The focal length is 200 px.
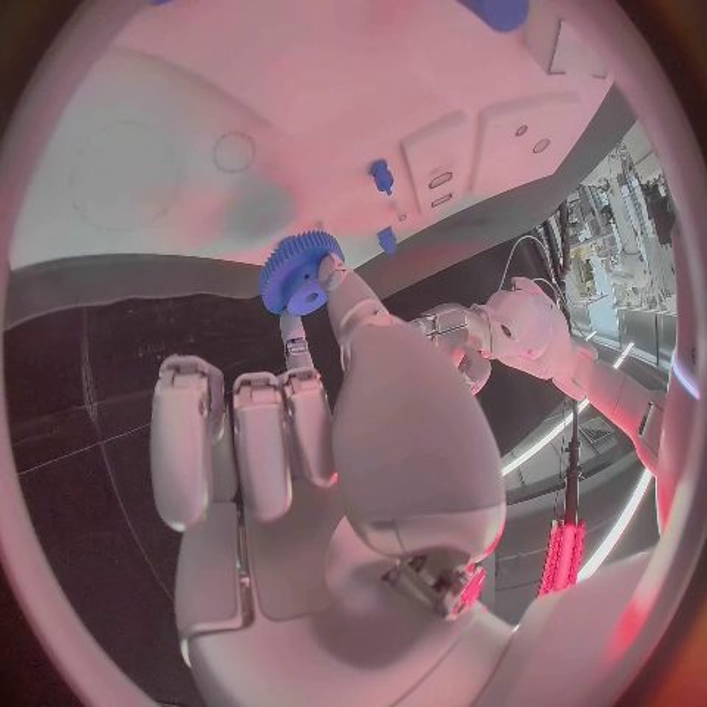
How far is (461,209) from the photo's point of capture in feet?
0.749

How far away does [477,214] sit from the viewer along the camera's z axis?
0.826ft

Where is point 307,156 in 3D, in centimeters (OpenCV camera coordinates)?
(-2.5, -9.9, 10.1)

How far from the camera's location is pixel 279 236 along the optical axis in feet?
0.554

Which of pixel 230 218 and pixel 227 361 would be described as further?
pixel 227 361

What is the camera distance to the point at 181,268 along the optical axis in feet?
0.453

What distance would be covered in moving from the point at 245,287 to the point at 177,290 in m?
0.088

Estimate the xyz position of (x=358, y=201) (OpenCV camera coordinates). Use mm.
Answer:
(10, -113, 164)

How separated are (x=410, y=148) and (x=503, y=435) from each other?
1.464m

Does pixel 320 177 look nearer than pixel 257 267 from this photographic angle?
Yes

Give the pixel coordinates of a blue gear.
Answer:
[299, 274]

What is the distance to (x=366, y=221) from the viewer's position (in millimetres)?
203

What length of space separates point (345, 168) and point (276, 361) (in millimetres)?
736

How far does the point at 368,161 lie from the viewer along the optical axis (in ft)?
0.396

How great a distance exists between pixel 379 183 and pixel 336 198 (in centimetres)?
4.0

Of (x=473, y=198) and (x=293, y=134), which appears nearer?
(x=293, y=134)

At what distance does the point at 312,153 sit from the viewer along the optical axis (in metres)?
0.100

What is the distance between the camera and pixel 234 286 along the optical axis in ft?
0.724
